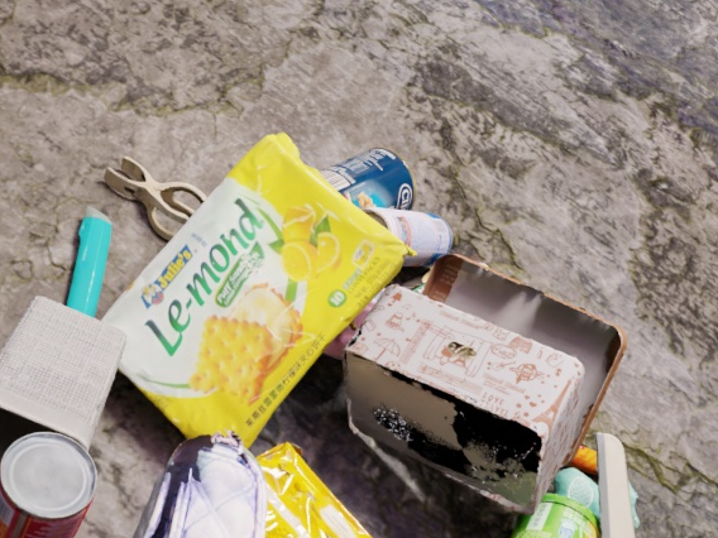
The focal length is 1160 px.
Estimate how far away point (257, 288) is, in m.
0.889
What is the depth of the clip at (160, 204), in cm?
107.4
